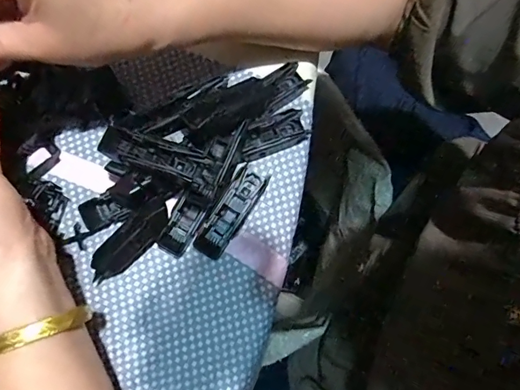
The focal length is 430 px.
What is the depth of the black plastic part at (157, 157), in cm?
26.8
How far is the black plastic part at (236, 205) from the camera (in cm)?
28.7
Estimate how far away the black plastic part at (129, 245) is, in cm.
28.5
